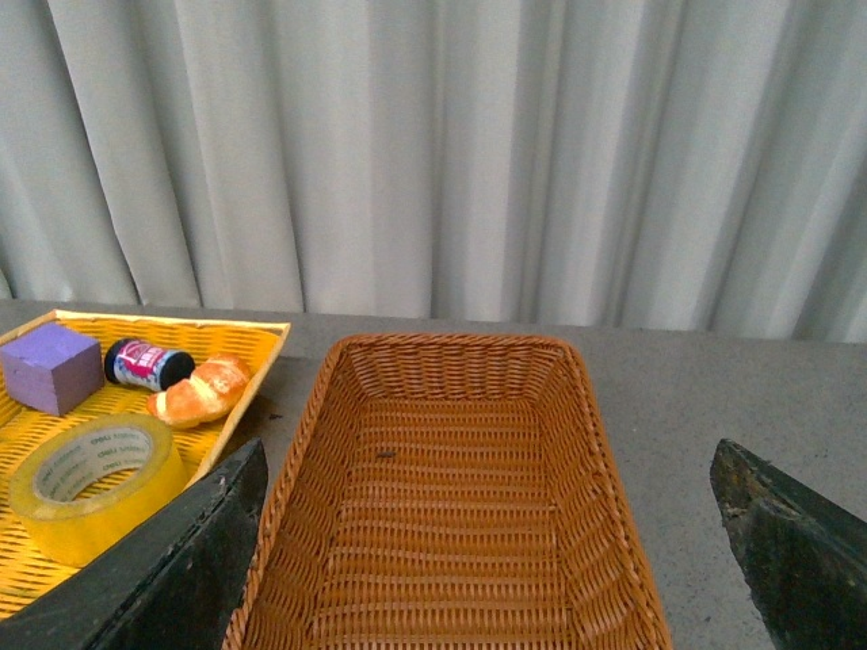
How far is the basket at <447, 511> from where the picture was taken, in inches? Reply in plain English. In camera coordinates, the basket at <447, 511> has a depth of 16.8 inches.
How far is the tape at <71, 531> from where the picture was taken, in inches? Reply in plain English. In camera coordinates, the tape has a depth of 14.3 inches.
Which direction and how far sideways to align the fingertips with the tape, in inches? Reply in plain English. In the left-right direction, the tape is displaced from the claw by 10.1 inches to the left.
What vertical jog, in the gripper's frame, puts the fingertips in line with the basket at <447, 511>, in inches? Reply in plain English. From the hand camera's perspective, the basket at <447, 511> is offset from the gripper centerline by 10.5 inches down.
Vertical misalignment, gripper frame, to the tape: how much and which way, in inches? Reply in plain English. In the eye-in-hand camera, the up/down gap between the gripper's aim and the tape is 9.1 inches down.
